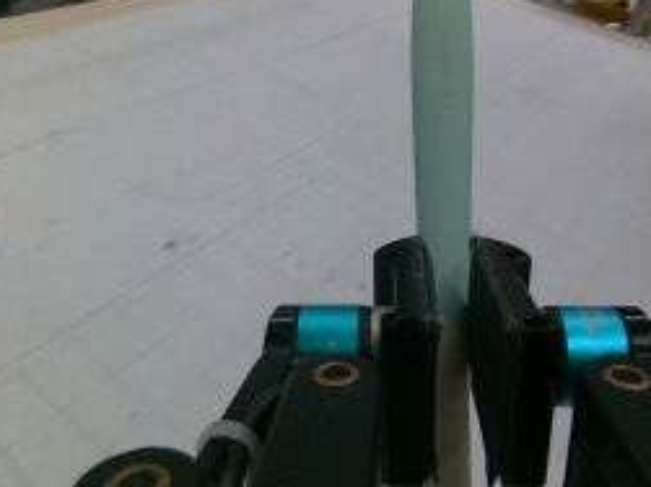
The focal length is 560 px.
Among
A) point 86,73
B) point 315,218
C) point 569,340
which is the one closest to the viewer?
point 569,340

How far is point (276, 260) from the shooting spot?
10.38 inches

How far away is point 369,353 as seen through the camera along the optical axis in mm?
78

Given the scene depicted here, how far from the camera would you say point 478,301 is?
8.9cm

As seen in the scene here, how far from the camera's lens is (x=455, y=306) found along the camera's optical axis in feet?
0.311

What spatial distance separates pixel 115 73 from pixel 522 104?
0.285m

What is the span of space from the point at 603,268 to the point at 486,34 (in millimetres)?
316

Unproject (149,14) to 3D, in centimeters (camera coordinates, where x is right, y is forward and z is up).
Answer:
(-14.1, 48.0, 18.6)

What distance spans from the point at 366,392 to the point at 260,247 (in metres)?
0.208

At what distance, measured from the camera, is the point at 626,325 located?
0.074m

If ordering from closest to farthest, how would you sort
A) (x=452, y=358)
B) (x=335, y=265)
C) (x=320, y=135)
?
(x=452, y=358) → (x=335, y=265) → (x=320, y=135)

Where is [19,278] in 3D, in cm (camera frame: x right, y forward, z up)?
(-12.5, 24.8, -1.5)

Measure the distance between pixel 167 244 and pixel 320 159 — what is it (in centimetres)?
10.6

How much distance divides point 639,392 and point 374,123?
320 mm

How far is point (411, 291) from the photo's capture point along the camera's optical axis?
0.083m

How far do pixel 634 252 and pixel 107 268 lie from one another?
259 millimetres

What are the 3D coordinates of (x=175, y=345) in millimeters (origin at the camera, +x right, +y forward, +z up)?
(-57, 224, -40)

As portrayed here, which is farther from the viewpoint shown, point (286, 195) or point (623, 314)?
point (286, 195)

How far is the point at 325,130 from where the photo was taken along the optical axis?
1.167 ft

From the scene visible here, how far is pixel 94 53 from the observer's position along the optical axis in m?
0.419

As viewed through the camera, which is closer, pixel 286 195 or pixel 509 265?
pixel 509 265

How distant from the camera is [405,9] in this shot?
0.549 m

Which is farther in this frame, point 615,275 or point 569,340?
point 615,275
